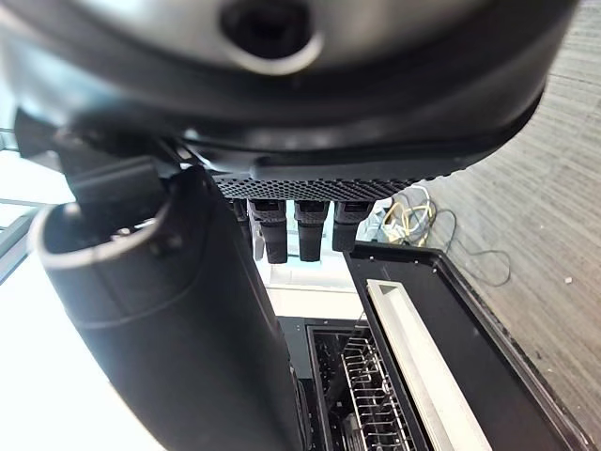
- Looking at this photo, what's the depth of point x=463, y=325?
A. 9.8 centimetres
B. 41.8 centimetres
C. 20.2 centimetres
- B
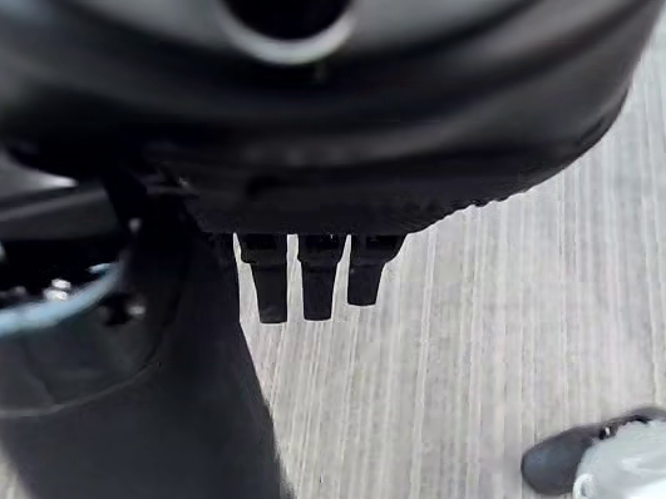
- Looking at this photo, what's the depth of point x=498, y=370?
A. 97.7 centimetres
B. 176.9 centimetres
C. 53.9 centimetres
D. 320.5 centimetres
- C
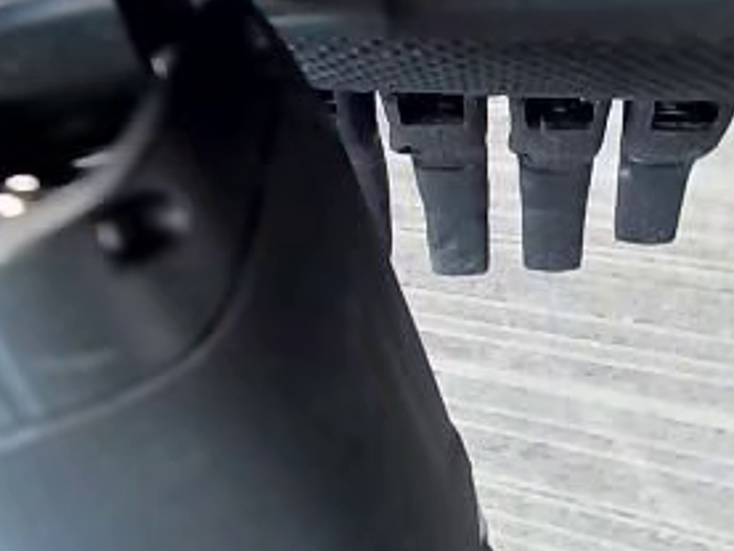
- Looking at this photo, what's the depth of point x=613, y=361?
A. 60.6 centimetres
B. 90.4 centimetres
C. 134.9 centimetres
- A
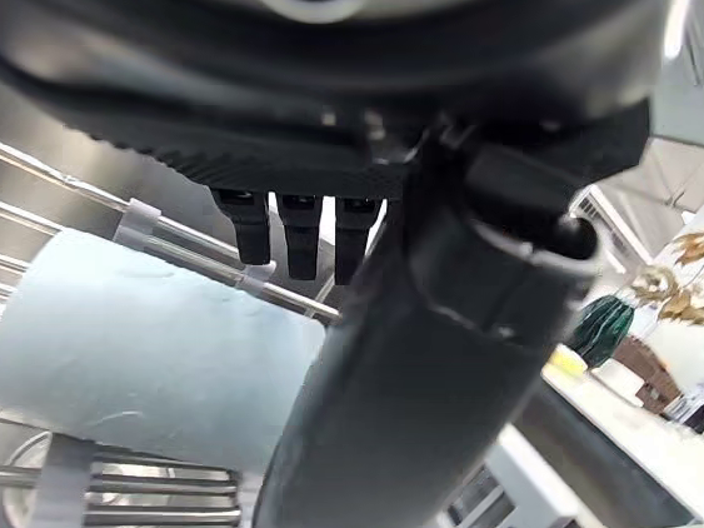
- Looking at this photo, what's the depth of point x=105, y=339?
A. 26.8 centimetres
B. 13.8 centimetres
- B
